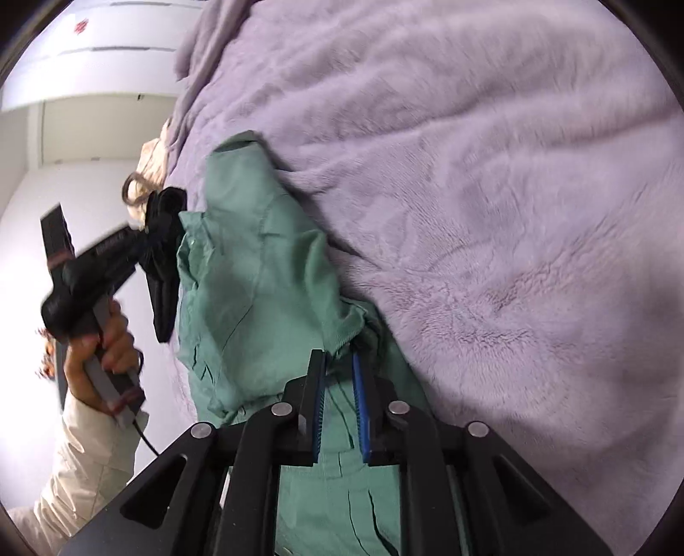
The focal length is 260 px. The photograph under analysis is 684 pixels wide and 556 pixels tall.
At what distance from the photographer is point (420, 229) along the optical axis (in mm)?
123

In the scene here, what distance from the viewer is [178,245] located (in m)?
0.484

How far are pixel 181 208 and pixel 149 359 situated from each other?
127.2cm

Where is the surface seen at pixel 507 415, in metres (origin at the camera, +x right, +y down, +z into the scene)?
(0.073, 0.053, 0.086)

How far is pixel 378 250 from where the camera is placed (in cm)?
13.5

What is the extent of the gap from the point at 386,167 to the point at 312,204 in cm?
5.8

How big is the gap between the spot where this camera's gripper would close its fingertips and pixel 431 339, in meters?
0.047

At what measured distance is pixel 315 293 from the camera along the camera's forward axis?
0.468 ft

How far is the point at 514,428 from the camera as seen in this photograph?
0.271ft

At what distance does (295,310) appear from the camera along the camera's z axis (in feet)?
0.512

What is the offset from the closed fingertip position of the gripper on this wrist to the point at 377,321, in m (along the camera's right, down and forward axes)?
(0.019, -0.021, 0.001)

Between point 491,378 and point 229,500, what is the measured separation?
0.350 feet

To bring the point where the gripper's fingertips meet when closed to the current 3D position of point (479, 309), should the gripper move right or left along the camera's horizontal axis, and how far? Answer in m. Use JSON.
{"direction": "right", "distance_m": 0.061}

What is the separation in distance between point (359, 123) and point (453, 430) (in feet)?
0.519

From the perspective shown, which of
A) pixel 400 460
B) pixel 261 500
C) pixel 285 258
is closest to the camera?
pixel 261 500

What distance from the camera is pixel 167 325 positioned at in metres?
0.633

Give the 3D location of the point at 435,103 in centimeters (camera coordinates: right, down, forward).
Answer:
(5.1, -9.8, 10.5)

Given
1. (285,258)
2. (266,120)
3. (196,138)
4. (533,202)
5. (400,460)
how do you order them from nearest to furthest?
(400,460) < (533,202) < (285,258) < (266,120) < (196,138)

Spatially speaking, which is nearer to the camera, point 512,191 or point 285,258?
point 512,191

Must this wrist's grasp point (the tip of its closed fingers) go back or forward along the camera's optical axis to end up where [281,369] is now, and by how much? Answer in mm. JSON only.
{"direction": "forward", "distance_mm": 38}

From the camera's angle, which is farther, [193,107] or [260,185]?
[193,107]

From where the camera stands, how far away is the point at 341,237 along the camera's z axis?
6.05 inches

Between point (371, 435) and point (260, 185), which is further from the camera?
point (260, 185)

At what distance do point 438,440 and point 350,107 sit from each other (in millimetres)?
171

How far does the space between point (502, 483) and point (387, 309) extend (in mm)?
97

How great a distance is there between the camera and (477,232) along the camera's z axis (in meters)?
0.106

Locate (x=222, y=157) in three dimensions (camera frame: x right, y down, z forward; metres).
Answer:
(-0.096, -0.112, 0.186)
